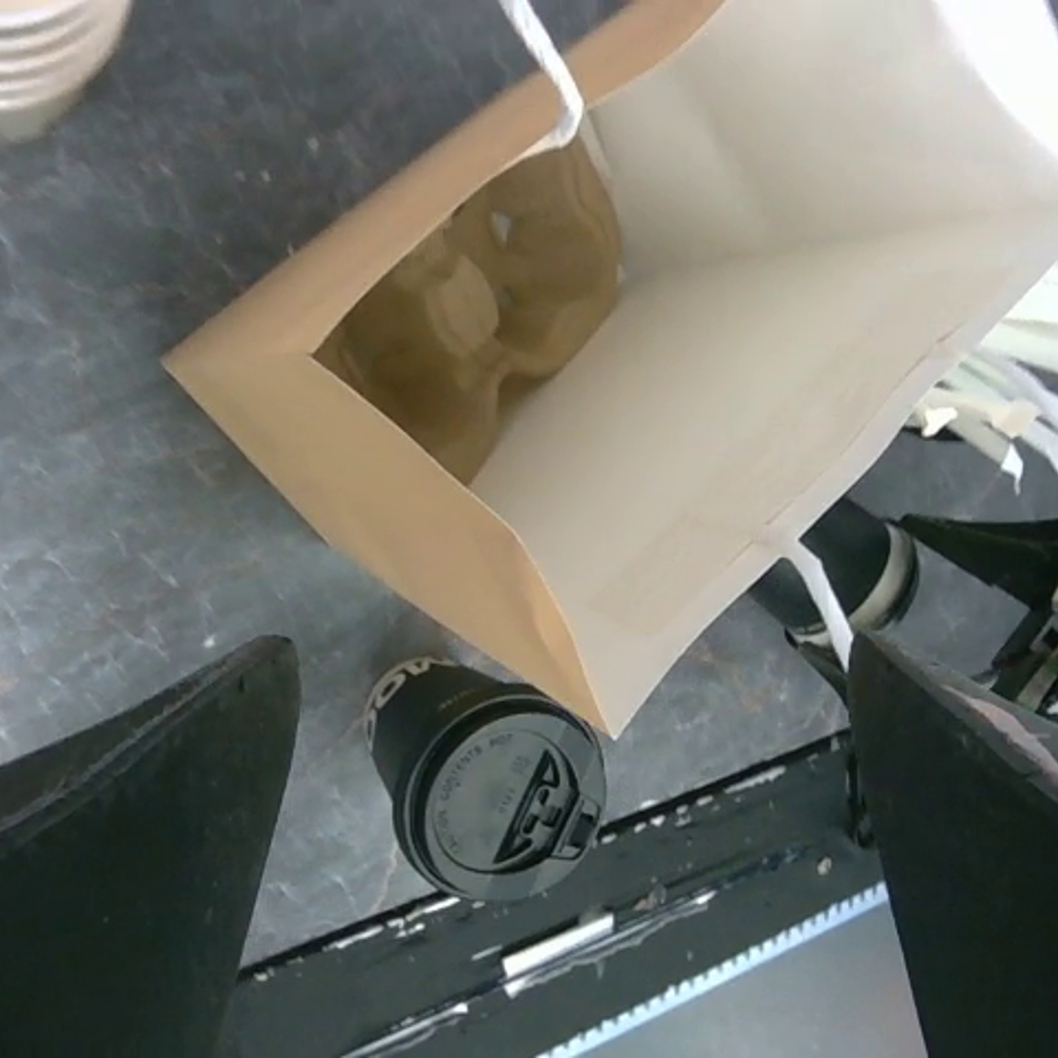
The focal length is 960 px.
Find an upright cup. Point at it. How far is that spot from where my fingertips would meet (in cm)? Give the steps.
Where the fingertips would meet: pixel (569, 651), depth ≈ 14.9 cm
Upright cup: pixel (492, 776), depth ≈ 37.4 cm
Ahead = object depth - fingertip depth = 37.4 - 14.9 = 22.5 cm
Right of the fingertips ≈ -3.3 cm
Down from the fingertips ≈ 7.7 cm
Total distance = √(ahead² + right² + down²) = √(22.5² + (-3.3)² + 7.7²) = 24.0 cm
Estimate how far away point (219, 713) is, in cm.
11.4
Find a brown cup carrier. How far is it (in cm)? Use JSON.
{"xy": [481, 309], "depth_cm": 43.0}
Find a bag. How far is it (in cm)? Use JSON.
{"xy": [737, 375], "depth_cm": 31.9}
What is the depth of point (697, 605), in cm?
23.5
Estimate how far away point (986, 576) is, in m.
0.485
